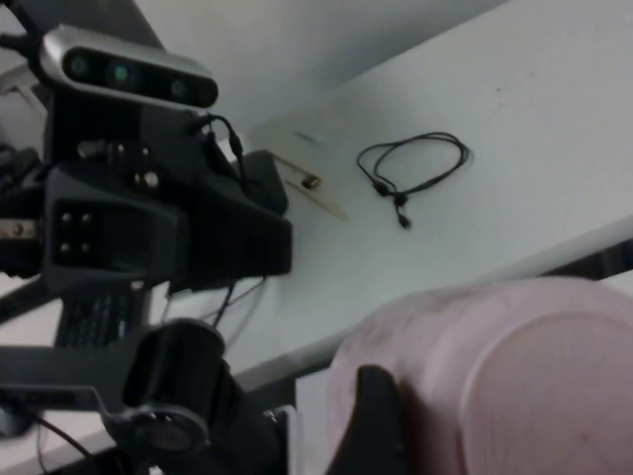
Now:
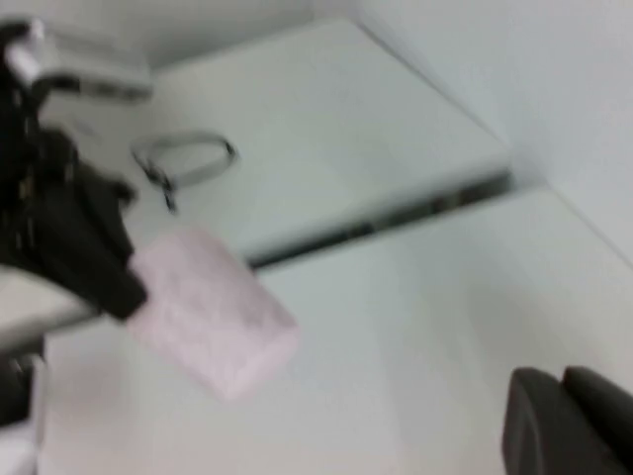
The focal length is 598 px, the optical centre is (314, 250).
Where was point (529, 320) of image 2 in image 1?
out of view
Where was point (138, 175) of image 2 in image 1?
[364, 186]
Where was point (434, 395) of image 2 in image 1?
out of view
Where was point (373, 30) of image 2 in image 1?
out of view
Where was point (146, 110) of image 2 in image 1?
[369, 118]
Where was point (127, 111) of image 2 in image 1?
[349, 121]
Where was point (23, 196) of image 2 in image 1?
moved
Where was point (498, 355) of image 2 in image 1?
out of view
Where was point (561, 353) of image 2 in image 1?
out of view
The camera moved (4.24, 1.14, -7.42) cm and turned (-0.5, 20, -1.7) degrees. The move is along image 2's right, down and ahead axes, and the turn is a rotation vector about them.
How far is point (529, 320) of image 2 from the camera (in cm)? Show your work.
Same point in image 1: out of view, so can't triangulate
Depth ~ 62.1 cm
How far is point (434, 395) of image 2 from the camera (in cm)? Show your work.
Same point in image 1: out of view, so can't triangulate
Depth ~ 57.2 cm
